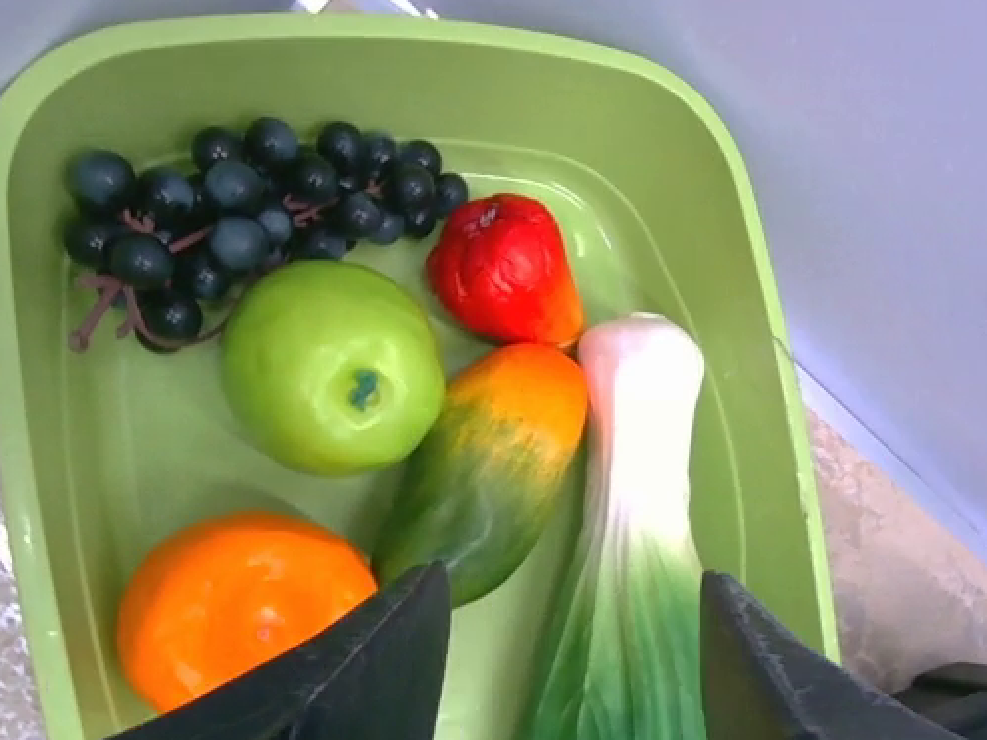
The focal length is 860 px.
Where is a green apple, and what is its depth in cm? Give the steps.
Position in the image: (331, 349)
Endpoints: (223, 368), (442, 368)
Size in the image = 442 - 223 = 219 px
Real size ≈ 7.2 cm
Distance = focal length · real size / size in the image = 860 · 7.2 / 219 = 28.3 cm
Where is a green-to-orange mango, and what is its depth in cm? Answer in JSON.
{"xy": [488, 464], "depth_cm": 32.5}
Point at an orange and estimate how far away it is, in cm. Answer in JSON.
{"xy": [253, 577], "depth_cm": 28.0}
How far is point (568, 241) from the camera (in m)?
0.396
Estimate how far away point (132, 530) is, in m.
0.312
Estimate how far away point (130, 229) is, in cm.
28.1
